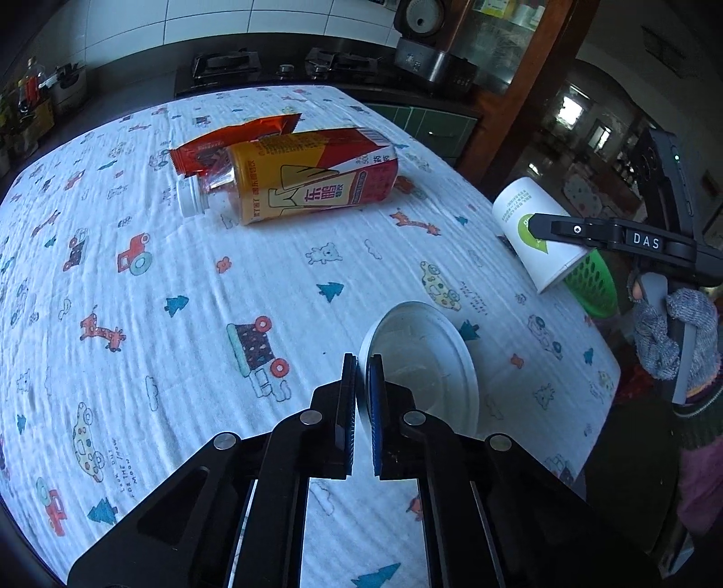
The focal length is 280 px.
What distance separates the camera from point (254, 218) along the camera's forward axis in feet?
0.62

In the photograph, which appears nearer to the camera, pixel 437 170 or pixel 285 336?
pixel 285 336

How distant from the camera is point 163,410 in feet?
0.38

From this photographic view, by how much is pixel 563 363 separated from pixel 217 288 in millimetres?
300

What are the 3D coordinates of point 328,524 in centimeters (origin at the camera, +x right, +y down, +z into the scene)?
(-1.8, 12.1, 10.7)

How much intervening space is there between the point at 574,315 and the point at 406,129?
2.677 feet

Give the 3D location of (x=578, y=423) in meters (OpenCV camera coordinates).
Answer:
(0.192, 0.118, 0.173)

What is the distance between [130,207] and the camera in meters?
0.19

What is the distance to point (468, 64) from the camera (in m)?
0.72

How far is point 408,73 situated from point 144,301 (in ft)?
3.62

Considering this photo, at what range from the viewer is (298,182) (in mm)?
185

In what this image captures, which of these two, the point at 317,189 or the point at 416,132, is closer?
the point at 317,189

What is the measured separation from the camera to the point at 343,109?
42.7cm

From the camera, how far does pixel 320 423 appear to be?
0.07m

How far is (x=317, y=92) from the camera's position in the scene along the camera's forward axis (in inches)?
18.48

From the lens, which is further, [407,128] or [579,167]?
[579,167]

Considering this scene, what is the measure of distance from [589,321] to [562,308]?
55 millimetres

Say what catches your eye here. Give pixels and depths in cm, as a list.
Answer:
- red foil wrapper [235, 140]: 17.4 cm
- large yellow-and-red labelled bottle [307, 181]: 18.8 cm
- table [136, 317]: 14.0 cm
- white plastic lid [425, 362]: 16.0 cm
